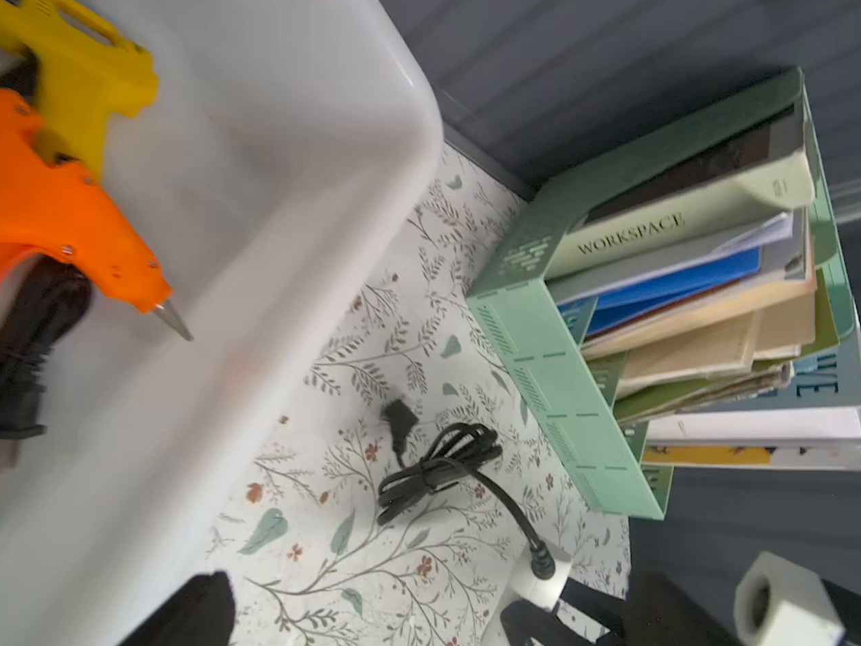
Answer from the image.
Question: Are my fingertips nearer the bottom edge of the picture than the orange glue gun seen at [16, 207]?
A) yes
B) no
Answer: A

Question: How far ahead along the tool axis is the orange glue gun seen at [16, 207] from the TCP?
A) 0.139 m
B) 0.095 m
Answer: A

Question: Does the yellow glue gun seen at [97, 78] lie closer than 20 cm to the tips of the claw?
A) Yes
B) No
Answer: B

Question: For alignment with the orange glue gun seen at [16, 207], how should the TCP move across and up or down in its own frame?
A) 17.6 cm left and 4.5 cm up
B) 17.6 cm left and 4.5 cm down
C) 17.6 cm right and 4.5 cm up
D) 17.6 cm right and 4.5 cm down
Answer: A

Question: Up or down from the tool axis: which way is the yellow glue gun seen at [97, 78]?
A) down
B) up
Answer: B

